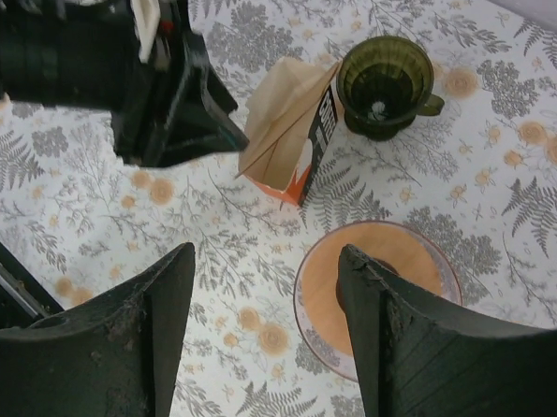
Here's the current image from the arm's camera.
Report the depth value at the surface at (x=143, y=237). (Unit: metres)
0.532 m

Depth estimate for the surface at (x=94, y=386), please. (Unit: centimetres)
6.4 cm

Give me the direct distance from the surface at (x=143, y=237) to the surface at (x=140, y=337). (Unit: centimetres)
47.5 cm

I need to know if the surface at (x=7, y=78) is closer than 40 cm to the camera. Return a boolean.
true

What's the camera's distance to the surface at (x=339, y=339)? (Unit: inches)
12.9 in

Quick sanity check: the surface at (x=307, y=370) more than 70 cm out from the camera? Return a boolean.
false

